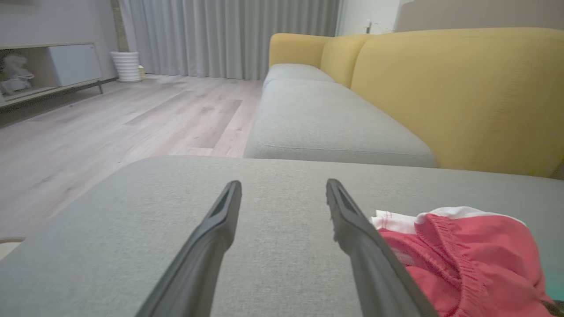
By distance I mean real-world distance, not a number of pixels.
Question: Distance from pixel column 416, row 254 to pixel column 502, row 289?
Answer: 6.6 cm.

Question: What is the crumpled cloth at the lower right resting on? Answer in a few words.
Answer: On the grey cushioned surface.

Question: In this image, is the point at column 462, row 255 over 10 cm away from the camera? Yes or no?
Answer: Yes.

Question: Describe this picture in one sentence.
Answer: An open two-fingered gripper is held over a grey cushioned surface with crumpled red and white fabric on it, in a room with a yellow and grey sofa, a wooden floor and grey curtains.

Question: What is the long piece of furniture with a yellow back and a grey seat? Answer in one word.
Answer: Sofa

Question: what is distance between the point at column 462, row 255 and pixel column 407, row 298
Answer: 19.2 cm.

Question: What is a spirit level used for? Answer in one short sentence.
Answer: It shows whether a surface is level or upright.

